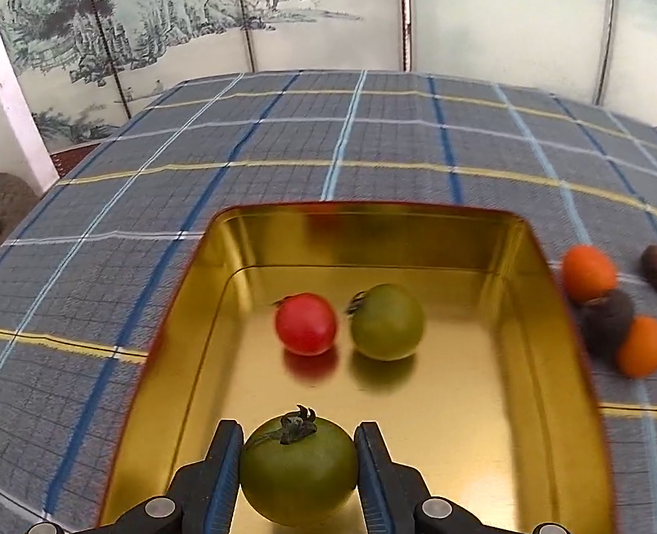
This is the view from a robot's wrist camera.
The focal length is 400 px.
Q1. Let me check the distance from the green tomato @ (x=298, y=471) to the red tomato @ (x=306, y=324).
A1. 9.8 centimetres

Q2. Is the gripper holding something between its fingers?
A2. Yes, the gripper has a round green tomato between its fingers.

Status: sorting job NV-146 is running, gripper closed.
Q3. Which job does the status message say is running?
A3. The running job is NV-146.

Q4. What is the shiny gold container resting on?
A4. The gold container is resting on a grey plaid cloth with blue, white and yellow lines.

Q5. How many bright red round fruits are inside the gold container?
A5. There is one bright red fruit inside the gold container.

